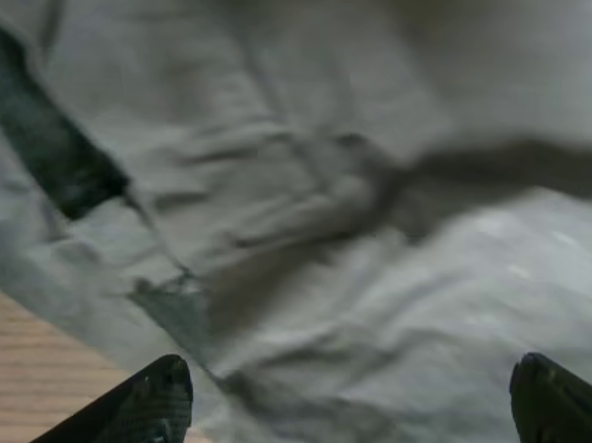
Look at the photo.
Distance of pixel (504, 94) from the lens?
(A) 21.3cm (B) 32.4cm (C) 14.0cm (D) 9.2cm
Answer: (C) 14.0cm
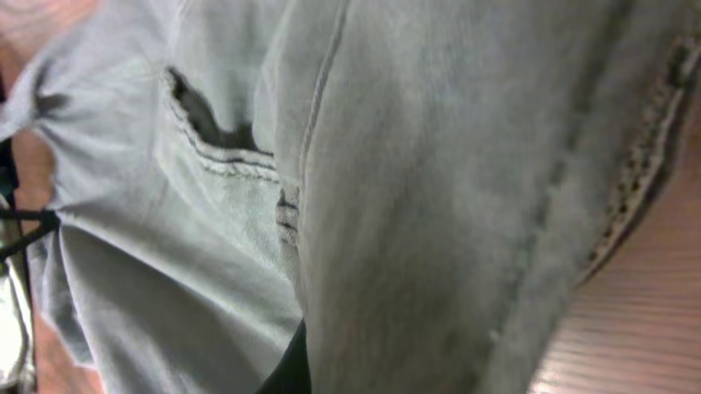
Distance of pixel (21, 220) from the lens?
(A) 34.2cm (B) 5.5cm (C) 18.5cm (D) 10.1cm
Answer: (A) 34.2cm
